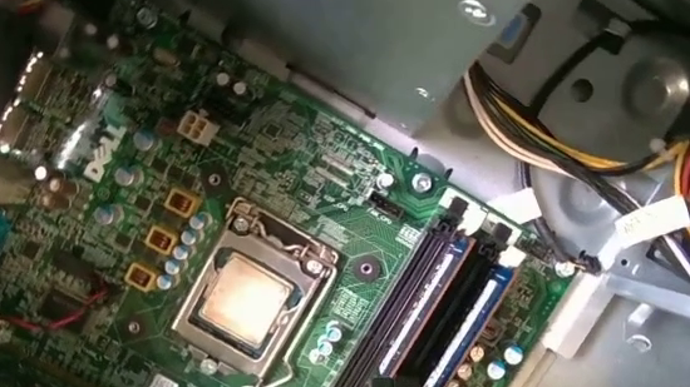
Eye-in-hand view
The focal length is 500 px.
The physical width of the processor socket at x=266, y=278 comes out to 5 cm.
